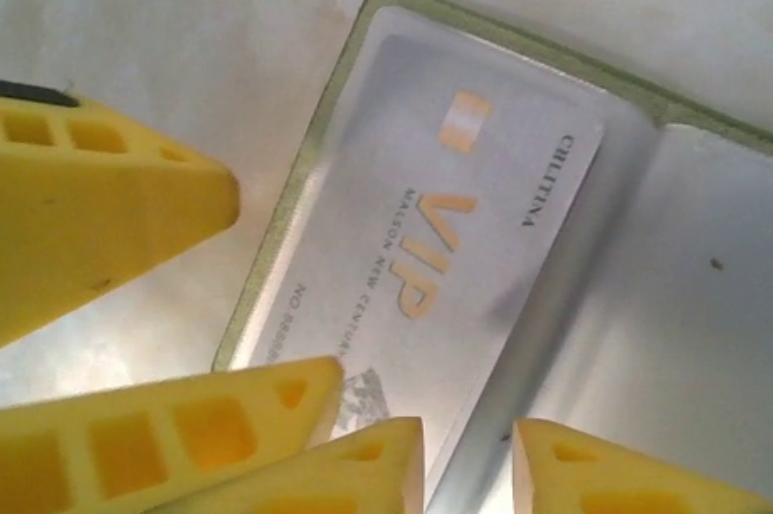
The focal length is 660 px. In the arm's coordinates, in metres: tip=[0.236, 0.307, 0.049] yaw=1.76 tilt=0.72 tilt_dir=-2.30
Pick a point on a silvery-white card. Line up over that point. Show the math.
Silvery-white card: at (456, 162)
Where the gripper would land: (547, 410)
Error right in the picture ≈ -0.017 m
Error up in the picture ≈ 0.047 m
Picture right, in the arm's axes = (cos(yaw), sin(yaw)) = (cos(1.76), sin(1.76)) = (-0.188, 0.982)
Picture up, in the arm's axes = (-sin(yaw), cos(yaw)) = (-0.982, -0.188)
Move = error right × picture right + error up × picture up = -0.017 × (-0.188, 0.982) + 0.047 × (-0.982, -0.188) = (-0.043, -0.026) m
Goal = tip + move = (0.236, 0.307) + (-0.043, -0.026) = (0.193, 0.281) m
Distance to move = √((-0.043)² + (-0.026)²) = 0.050 m
Lined up before moving (within 0.02 m)? 0.050 ≥ 0.02, so no
